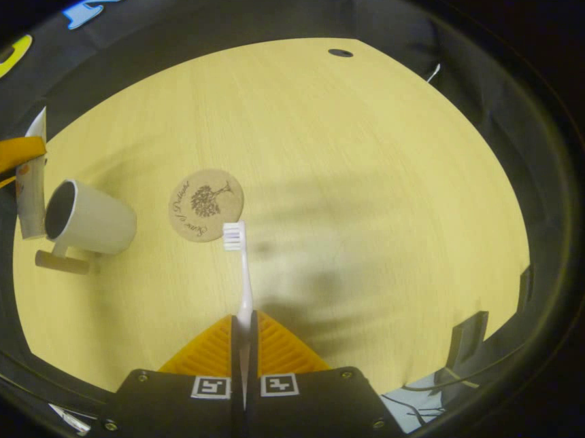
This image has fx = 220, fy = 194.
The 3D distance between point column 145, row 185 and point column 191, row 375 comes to 0.29m.
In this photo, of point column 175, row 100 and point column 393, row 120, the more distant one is point column 175, row 100.
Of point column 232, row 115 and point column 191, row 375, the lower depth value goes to point column 191, row 375.
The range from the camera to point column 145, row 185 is 0.26m.
